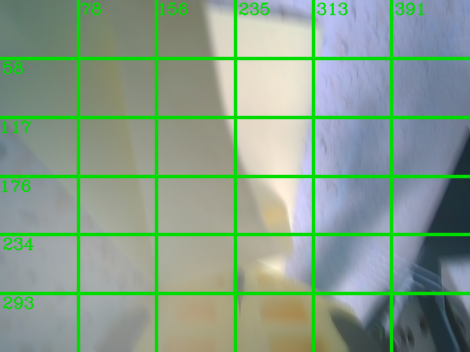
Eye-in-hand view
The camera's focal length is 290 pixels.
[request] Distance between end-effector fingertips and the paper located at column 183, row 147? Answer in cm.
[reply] 5.4 centimeters
